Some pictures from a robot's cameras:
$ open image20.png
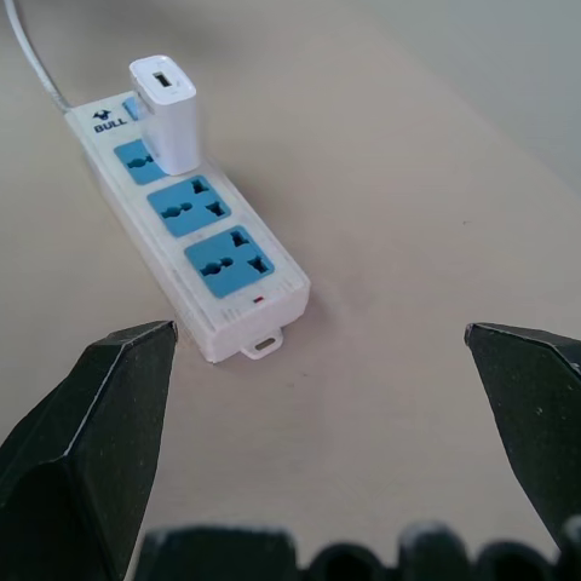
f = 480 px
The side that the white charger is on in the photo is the left.
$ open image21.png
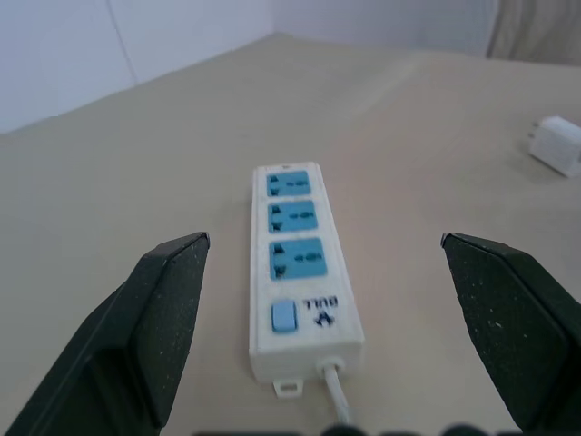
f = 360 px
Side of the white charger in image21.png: right.
